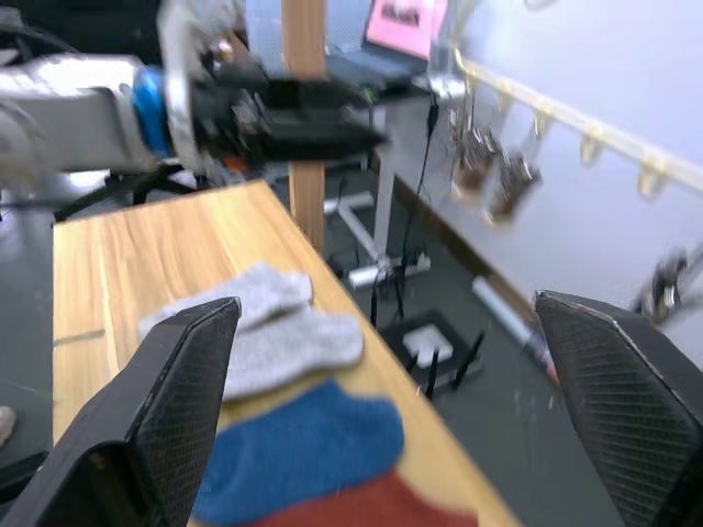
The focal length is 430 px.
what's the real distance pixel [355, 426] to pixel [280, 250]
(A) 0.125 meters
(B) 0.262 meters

B

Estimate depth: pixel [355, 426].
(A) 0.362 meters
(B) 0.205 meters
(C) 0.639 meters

A

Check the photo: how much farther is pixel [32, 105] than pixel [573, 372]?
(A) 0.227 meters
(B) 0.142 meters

B

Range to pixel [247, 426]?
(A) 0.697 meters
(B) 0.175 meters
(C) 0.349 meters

C

